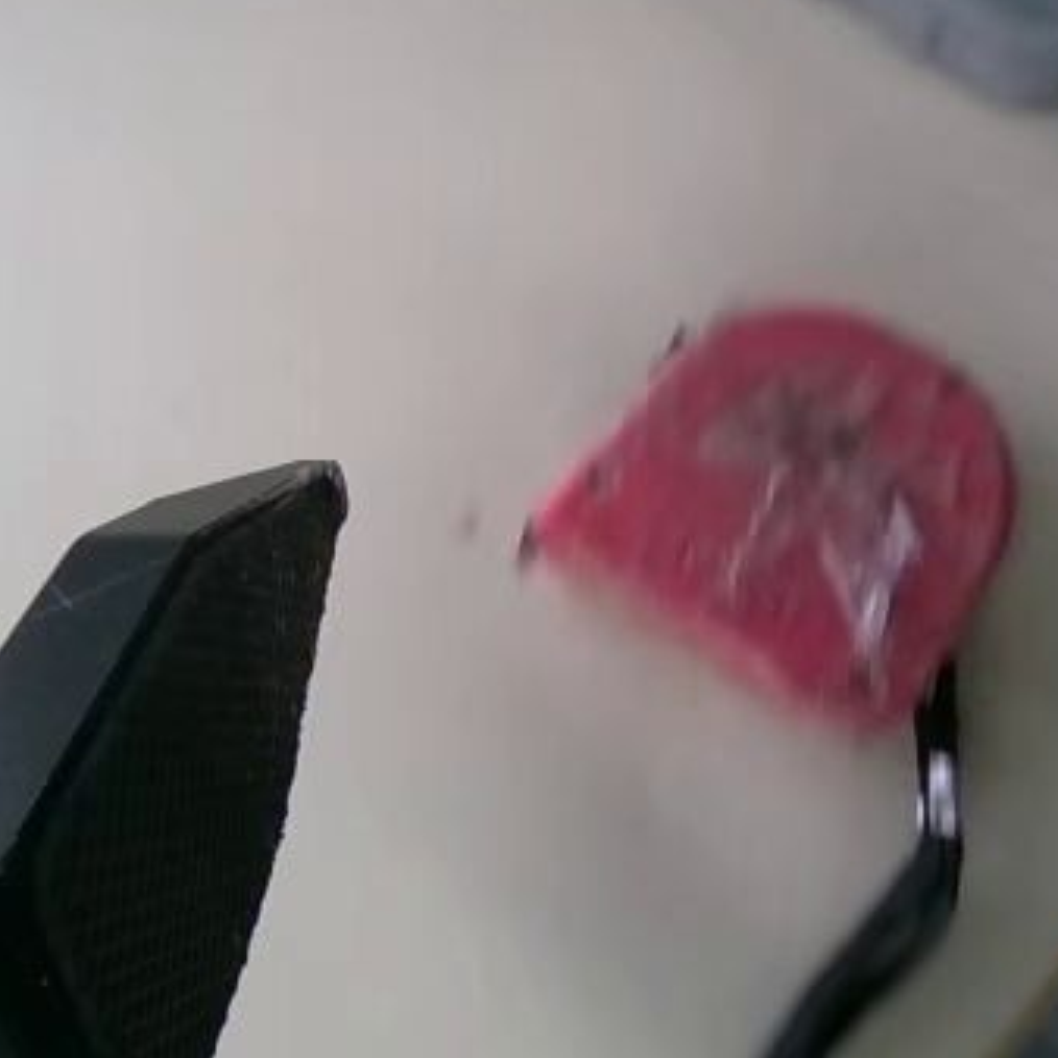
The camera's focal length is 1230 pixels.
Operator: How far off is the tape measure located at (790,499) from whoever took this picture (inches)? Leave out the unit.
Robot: 6.7
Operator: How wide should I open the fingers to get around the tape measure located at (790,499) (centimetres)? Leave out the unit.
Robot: 5.5
